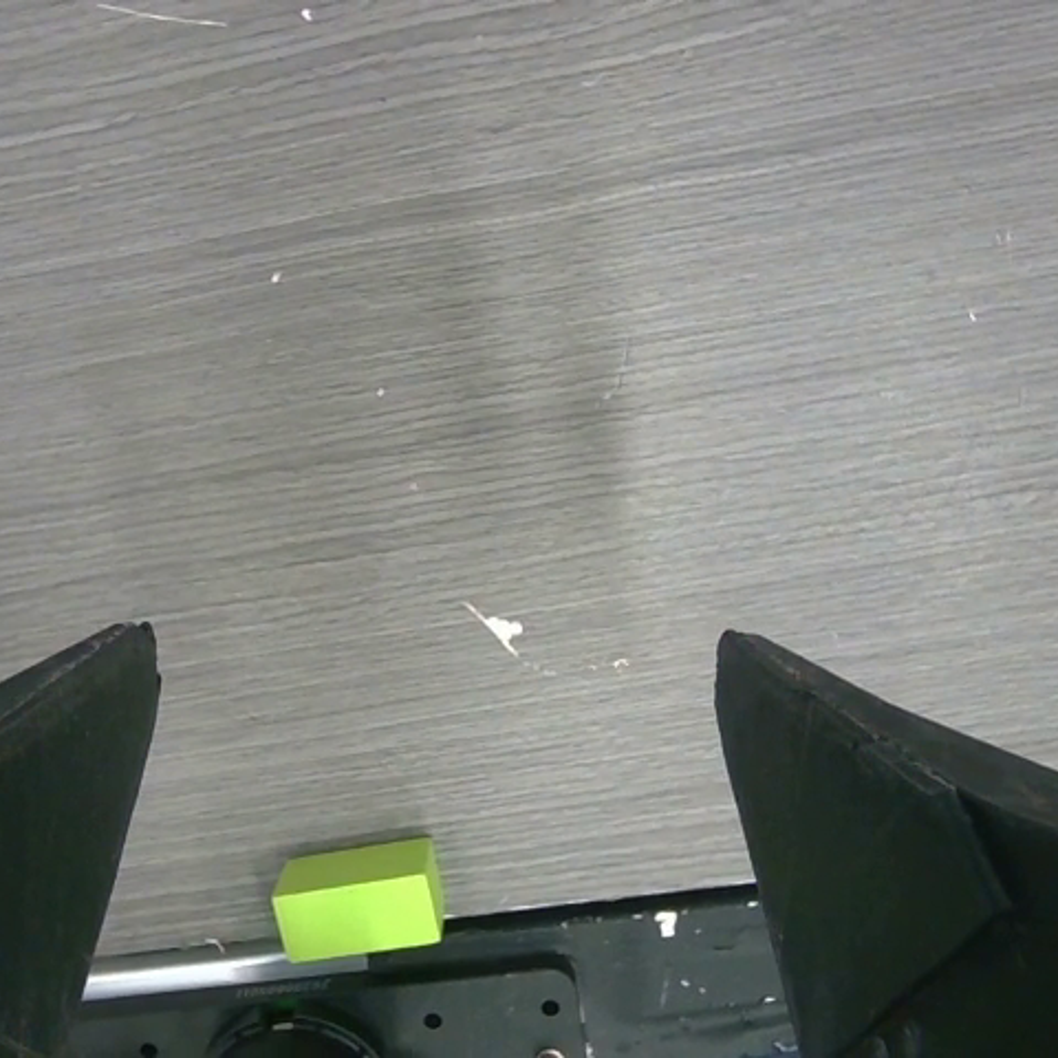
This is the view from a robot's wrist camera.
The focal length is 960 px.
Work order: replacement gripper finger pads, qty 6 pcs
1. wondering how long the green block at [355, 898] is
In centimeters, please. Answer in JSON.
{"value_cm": 5.4}
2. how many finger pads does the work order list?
The work order lists 6 pcs.
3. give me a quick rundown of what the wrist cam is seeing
Two dark gripper fingers are open over a grey surface with a streaky, wood-grain look and a few pale specks and scratches. A small lime-green block sits near the bottom, left of centre, between the fingers. Along the bottom edge there's dark hardware with small holes and a silvery bar.
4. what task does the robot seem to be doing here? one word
Grasping
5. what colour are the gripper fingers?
The gripper fingers are black.
